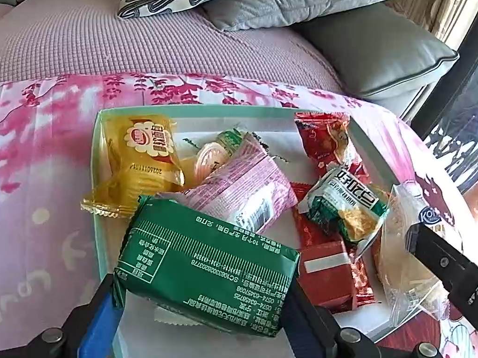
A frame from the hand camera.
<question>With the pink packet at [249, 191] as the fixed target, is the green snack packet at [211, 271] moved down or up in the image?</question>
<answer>up</answer>
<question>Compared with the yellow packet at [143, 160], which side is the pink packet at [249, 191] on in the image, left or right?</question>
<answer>right</answer>
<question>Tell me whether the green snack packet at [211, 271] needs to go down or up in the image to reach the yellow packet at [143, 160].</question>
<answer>up</answer>
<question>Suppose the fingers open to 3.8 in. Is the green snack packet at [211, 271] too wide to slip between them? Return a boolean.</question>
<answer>false</answer>
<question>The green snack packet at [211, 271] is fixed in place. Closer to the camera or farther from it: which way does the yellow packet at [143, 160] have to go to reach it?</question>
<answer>closer</answer>
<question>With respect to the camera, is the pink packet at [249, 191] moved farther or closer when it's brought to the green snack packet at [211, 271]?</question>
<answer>closer</answer>
